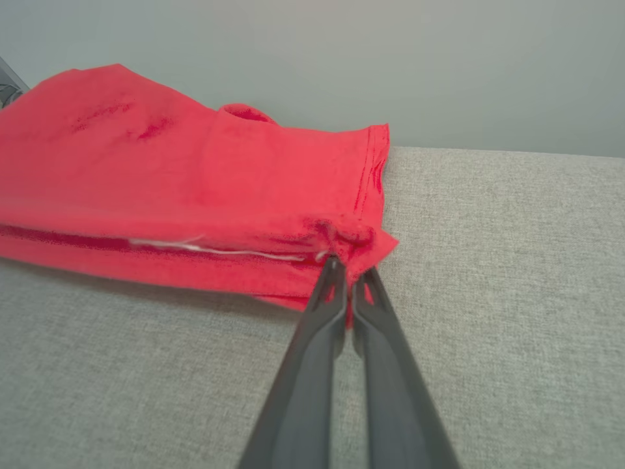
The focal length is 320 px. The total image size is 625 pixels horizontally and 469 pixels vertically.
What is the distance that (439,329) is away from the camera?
0.145m

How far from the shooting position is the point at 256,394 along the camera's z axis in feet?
0.458

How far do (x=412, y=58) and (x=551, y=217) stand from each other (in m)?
0.247

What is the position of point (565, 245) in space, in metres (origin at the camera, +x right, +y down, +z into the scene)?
(0.138, 0.006, 0.162)

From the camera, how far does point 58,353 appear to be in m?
0.166

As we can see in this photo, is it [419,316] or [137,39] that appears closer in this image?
[419,316]

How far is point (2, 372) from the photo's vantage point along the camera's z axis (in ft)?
0.542

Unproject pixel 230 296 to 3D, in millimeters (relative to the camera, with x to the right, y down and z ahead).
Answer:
(-42, 32, 170)

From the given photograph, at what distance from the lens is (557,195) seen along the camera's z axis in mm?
186

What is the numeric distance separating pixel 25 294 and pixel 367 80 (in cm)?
36.8

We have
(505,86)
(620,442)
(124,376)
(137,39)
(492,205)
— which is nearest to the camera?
(620,442)

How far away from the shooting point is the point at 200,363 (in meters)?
0.152

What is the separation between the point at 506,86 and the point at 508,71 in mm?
18

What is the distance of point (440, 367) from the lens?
5.31 inches

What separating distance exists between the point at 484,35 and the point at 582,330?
294 mm

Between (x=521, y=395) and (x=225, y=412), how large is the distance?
123 mm

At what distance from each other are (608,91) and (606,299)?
29.3 cm

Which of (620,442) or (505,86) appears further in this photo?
(505,86)

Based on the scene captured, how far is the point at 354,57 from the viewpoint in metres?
0.356

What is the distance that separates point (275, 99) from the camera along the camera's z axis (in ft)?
1.432

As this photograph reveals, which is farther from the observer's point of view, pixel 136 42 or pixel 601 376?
pixel 136 42

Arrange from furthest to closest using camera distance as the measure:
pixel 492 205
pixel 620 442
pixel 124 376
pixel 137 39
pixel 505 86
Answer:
1. pixel 137 39
2. pixel 505 86
3. pixel 492 205
4. pixel 124 376
5. pixel 620 442

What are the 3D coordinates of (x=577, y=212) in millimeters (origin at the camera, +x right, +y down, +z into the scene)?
(157, -13, 174)
